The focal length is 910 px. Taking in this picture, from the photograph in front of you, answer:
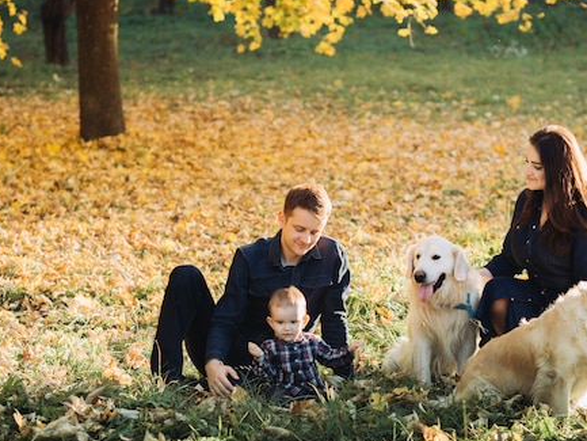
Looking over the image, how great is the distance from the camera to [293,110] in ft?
53.3

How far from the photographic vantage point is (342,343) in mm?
5208

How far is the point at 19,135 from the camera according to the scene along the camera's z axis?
13584 millimetres

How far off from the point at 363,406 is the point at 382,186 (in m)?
6.68

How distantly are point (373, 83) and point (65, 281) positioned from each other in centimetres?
1266

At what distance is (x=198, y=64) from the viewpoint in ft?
70.3

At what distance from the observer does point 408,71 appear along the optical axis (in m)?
20.6

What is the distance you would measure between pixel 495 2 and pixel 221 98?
765 centimetres

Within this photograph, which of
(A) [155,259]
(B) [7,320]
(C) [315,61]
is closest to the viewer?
(B) [7,320]

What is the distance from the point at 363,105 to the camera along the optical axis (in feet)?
55.1

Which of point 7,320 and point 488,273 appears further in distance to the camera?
point 7,320

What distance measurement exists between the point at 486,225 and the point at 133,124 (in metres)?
6.89

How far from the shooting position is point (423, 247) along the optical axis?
5.18m

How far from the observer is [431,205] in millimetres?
10524

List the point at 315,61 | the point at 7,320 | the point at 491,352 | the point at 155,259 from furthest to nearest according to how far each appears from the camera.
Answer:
the point at 315,61, the point at 155,259, the point at 7,320, the point at 491,352

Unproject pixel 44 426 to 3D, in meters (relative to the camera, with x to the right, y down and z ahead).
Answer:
(-1.10, 0.91, 4.01)

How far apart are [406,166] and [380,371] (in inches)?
280

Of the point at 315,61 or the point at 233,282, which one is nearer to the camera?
the point at 233,282

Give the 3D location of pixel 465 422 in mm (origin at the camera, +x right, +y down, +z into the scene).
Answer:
(771, 905, 4067)

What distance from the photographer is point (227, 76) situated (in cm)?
1977

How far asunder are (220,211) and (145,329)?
144 inches

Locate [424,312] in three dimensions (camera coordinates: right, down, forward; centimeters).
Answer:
(76, 53, 527)

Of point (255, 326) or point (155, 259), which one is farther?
point (155, 259)
